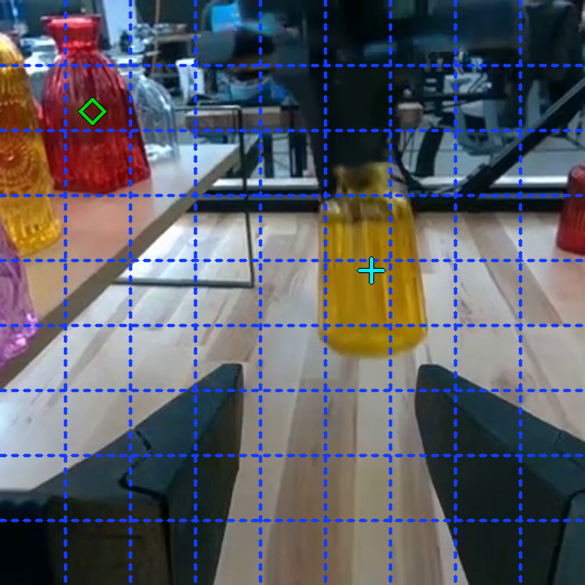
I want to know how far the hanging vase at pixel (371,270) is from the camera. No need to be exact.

Roughly 30 cm.

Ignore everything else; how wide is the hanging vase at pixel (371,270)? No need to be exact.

Somewhere near 6 cm.

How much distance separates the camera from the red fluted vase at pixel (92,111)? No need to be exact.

Approximately 35 cm.

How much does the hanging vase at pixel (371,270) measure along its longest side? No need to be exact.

Estimated 11 cm.

